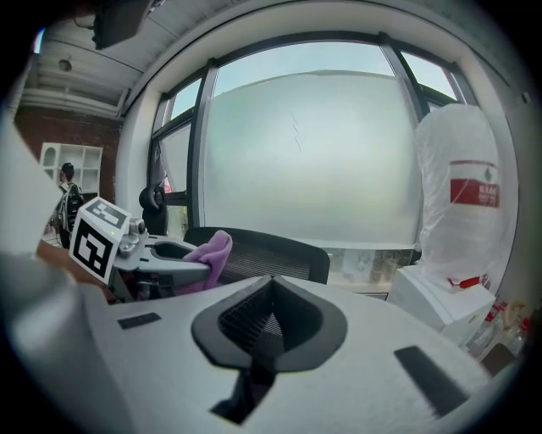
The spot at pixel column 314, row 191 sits 0.774m from the camera.
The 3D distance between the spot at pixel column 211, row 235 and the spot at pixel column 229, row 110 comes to 1.076m.
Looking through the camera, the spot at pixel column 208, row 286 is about 0.177m away.
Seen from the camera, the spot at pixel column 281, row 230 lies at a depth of 0.868m.
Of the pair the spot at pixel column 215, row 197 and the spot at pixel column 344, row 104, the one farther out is the spot at pixel column 215, row 197.
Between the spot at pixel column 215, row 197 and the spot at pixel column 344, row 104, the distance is 1.190m.
